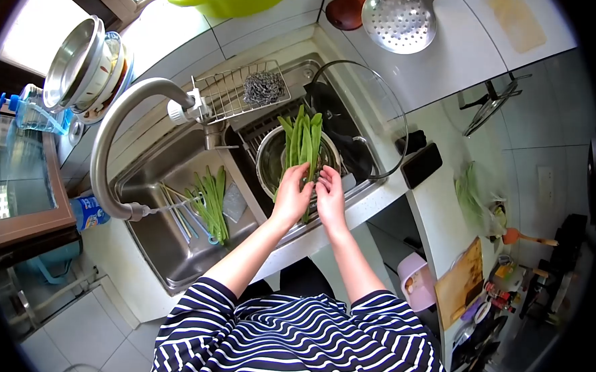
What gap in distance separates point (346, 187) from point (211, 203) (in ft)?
1.501

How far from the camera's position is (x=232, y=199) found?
0.681m

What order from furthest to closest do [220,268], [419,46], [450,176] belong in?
[450,176] → [220,268] → [419,46]

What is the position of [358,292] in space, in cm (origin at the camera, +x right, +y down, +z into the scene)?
(11.8, 20.3, 34.4)

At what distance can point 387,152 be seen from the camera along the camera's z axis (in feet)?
1.718

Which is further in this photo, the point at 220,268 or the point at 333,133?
the point at 333,133

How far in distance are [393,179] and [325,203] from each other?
257 mm

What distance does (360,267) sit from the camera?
345 millimetres

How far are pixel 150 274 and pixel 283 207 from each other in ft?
1.581

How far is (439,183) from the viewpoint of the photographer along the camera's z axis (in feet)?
1.787

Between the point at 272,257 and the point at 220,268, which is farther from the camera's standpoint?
the point at 272,257

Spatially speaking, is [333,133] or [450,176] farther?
[450,176]

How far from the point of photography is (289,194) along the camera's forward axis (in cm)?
38.4

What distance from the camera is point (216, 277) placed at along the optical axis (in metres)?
0.286

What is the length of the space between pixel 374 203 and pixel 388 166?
10.9 centimetres

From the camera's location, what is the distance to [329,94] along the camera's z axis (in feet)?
1.714

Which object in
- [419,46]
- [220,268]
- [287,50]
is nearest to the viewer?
[419,46]

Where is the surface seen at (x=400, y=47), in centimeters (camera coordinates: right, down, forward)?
(15.5, -20.1, 22.7)

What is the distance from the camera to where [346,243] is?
36.0 cm

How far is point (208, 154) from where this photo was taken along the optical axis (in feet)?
2.229

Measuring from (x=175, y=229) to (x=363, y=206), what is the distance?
65.8 cm

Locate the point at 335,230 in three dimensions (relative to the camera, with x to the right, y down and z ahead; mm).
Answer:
(69, 81, 369)

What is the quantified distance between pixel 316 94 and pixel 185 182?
1.797 ft
